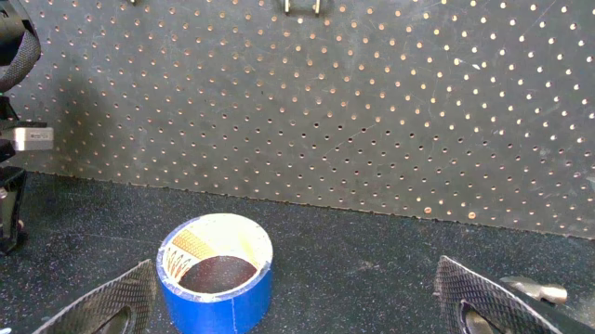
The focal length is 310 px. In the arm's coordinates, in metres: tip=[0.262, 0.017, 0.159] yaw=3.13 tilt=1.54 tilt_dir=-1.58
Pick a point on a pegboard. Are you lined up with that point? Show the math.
Pegboard: at (402, 107)
Spot straight below the gripper: below the picture
Error right in the picture ≈ 0.106 m
Error up in the picture ≈ 0.237 m
Picture right, in the arm's axes = (cos(yaw), sin(yaw)) = (cos(3.13), sin(3.13)) = (-1.000, 0.012)
Picture up, in the arm's axes = (-sin(yaw), cos(yaw)) = (-0.012, -1.000)
Move = error right × picture right + error up × picture up = 0.106 × (-1.000, 0.012) + 0.237 × (-0.012, -1.000) = (-0.109, -0.236) m
Target = tip + move = (0.262, 0.017) + (-0.109, -0.236) = (0.153, -0.219) m
Distance to move = √((-0.109)² + (-0.236)²) = 0.260 m
Lined up (within 0.02 m)? 0.260 ≥ 0.02, so no
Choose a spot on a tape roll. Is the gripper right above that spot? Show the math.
Tape roll: at (216, 237)
Spot straight below the gripper: below the picture
Error right in the picture ≈ -0.070 m
Error up in the picture ≈ 0.142 m
Picture right, in the arm's axes = (cos(yaw), sin(yaw)) = (cos(3.13), sin(3.13)) = (-1.000, 0.012)
Picture up, in the arm's axes = (-sin(yaw), cos(yaw)) = (-0.012, -1.000)
Move = error right × picture right + error up × picture up = -0.070 × (-1.000, 0.012) + 0.142 × (-0.012, -1.000) = (0.068, -0.143) m
Target = tip + move = (0.262, 0.017) + (0.068, -0.143) = (0.330, -0.126) m
Distance to move = √(0.068² + (-0.143)²) = 0.158 m
Lined up (within 0.02 m)? 0.158 ≥ 0.02, so no
